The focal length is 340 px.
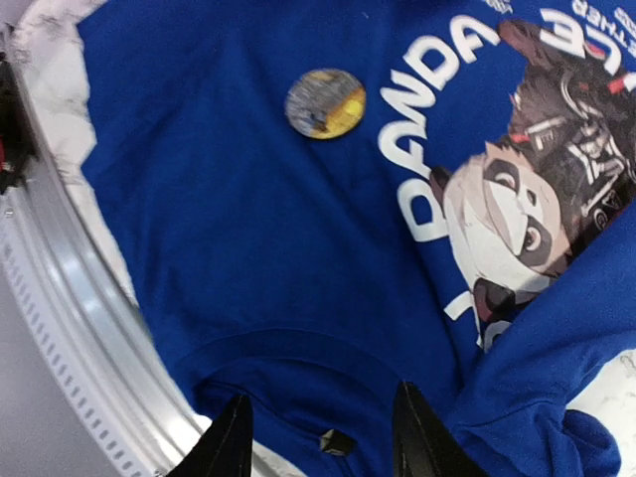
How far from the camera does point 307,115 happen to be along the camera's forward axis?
18.0 cm

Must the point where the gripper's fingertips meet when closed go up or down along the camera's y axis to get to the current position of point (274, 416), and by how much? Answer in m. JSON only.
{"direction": "down", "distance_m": 0.048}

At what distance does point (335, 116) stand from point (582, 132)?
14.4cm

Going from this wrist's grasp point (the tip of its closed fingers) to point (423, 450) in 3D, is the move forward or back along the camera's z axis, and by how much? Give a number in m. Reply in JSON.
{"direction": "back", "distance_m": 0.033}

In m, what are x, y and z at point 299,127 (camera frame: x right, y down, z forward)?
(-0.005, -0.059, 0.180)

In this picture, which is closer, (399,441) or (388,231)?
(399,441)

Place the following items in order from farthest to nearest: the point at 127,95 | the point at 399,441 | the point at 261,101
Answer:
the point at 127,95
the point at 261,101
the point at 399,441

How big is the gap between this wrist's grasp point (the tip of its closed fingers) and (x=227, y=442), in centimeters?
3.2

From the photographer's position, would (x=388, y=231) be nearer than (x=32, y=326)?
Yes

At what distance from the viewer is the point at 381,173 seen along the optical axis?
16.9 cm

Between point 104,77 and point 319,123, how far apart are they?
192 millimetres

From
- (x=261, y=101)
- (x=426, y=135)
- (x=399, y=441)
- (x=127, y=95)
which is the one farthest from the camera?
(x=127, y=95)

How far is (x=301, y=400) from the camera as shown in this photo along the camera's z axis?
170mm

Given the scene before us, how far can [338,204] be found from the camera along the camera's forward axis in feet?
0.570

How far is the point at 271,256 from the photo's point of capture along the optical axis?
18.1cm

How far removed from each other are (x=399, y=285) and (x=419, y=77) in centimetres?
11.3

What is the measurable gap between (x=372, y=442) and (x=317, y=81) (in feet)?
0.660

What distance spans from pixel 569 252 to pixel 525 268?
0.029m

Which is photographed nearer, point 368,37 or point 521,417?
point 521,417

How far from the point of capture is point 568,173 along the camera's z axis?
5.74 inches

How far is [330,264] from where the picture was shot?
0.173 m

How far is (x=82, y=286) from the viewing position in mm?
221

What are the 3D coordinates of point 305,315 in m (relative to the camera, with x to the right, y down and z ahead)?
(-0.002, 0.041, 0.174)

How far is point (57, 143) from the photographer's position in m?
0.239

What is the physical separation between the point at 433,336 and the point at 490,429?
6.0 cm

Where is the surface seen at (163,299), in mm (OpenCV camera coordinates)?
(-90, 39, 195)

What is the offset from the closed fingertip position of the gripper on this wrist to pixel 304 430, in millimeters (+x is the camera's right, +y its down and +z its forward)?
(-4, 55, 74)
